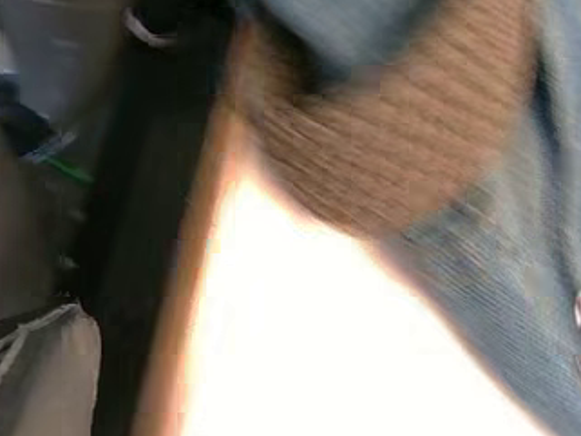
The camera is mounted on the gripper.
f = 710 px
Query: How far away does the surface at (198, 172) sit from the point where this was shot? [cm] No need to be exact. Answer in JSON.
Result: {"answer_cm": 15}
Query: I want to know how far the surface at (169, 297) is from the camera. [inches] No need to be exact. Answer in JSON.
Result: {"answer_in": 5}
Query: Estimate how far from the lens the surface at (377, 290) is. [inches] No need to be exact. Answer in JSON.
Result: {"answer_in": 6}
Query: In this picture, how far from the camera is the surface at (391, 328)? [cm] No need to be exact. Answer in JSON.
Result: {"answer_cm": 15}
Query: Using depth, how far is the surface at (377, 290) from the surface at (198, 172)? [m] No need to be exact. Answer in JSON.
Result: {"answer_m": 0.04}
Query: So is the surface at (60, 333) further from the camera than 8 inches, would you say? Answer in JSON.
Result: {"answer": false}
